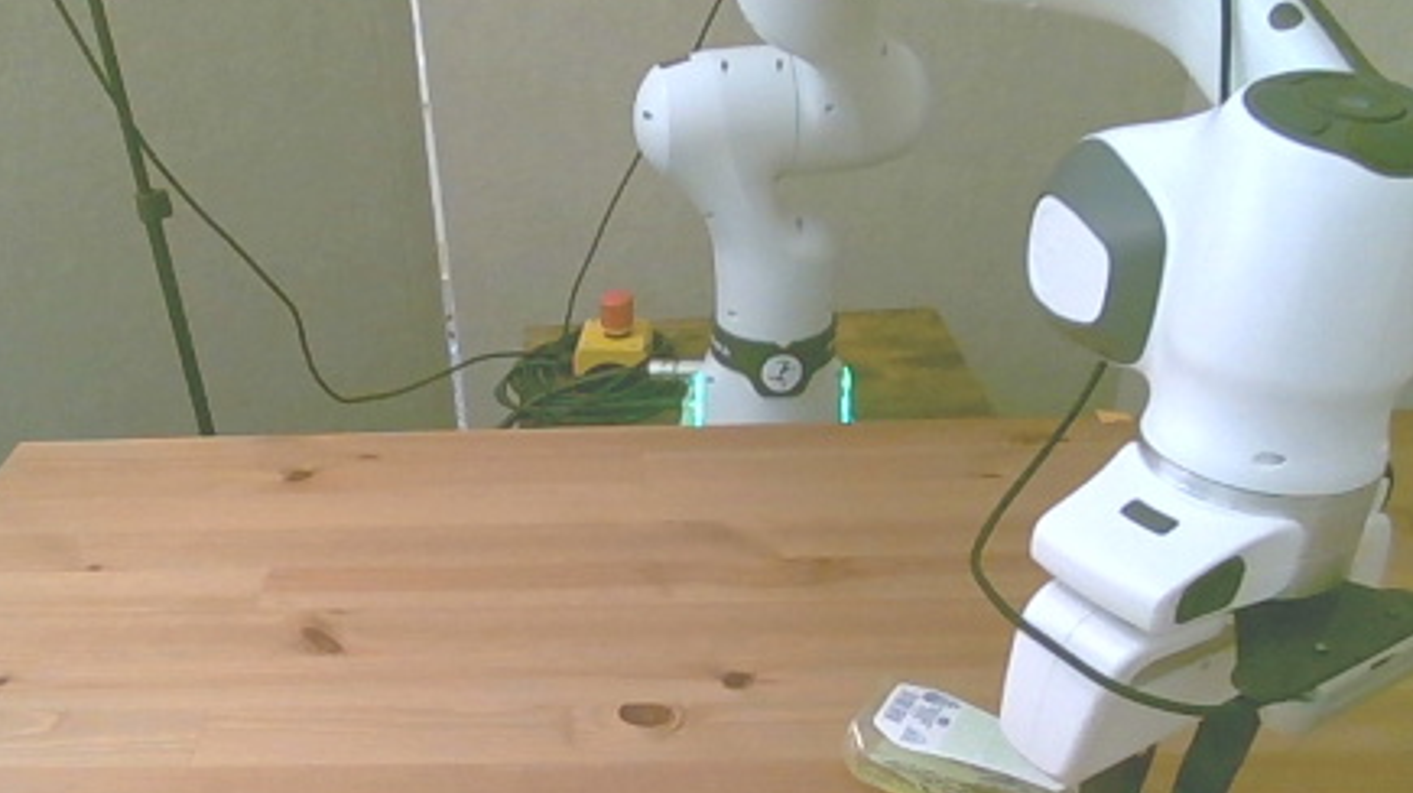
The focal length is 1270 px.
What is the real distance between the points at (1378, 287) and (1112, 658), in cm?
15.3
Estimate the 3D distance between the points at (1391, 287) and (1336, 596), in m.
0.179
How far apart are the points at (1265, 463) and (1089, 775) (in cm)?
17.3
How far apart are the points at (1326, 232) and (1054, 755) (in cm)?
21.2
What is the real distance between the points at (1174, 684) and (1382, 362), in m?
0.148
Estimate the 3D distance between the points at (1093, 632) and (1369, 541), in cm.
15.6
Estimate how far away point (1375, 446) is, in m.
0.458
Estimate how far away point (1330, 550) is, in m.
0.472
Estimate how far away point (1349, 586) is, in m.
0.550
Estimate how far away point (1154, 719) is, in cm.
51.8
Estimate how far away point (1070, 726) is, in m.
0.488
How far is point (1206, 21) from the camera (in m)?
0.598
